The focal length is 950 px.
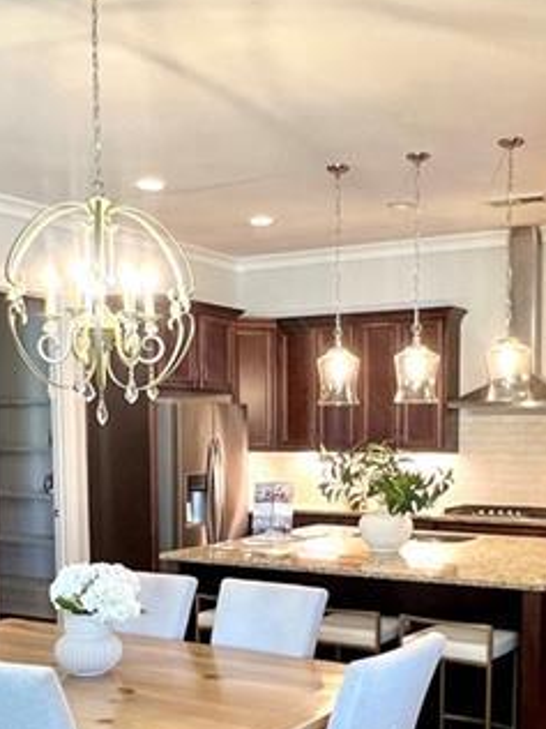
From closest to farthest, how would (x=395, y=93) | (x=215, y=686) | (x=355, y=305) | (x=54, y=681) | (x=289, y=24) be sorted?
(x=54, y=681) → (x=215, y=686) → (x=289, y=24) → (x=395, y=93) → (x=355, y=305)

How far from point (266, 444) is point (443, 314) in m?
1.81

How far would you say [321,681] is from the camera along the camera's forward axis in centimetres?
273

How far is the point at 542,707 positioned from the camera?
3777 millimetres

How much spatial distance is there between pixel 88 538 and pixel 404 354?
280cm

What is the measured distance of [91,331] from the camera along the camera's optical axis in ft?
10.2

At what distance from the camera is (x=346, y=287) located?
7.97 m

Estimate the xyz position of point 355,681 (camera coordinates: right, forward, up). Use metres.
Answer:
(0.19, 2.11, -0.73)

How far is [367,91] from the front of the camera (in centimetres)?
425

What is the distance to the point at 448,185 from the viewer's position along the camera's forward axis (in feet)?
19.3

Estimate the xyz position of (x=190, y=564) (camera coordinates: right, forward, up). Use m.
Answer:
(-0.42, 4.72, -1.01)

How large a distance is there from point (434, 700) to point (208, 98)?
9.50 feet

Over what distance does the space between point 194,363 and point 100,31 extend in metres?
3.65

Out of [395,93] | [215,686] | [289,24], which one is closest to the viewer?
[215,686]

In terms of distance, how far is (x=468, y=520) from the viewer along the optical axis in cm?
655

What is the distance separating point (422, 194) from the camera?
612 cm

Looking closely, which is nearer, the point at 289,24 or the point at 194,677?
the point at 194,677

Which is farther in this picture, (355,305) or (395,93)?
(355,305)

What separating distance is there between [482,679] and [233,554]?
134cm

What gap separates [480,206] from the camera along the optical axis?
6422mm

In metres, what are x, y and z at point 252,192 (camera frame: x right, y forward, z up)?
(-0.12, 6.06, 1.01)

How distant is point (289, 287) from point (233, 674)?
18.7ft

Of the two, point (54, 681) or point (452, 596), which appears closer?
point (54, 681)
